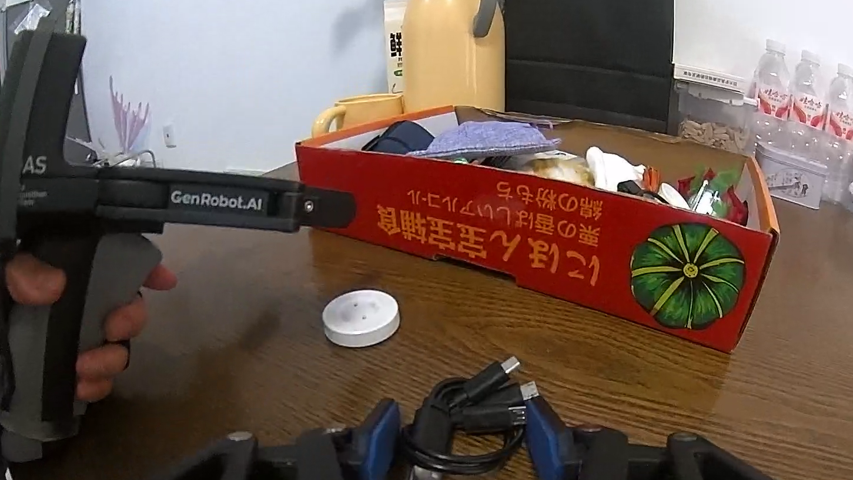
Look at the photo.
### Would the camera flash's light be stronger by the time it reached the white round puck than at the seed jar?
Yes

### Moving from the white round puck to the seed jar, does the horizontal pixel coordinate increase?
Yes

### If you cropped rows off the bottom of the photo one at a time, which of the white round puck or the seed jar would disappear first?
The white round puck

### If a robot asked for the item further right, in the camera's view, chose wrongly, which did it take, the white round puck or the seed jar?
The white round puck

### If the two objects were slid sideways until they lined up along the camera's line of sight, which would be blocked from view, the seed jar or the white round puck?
The seed jar

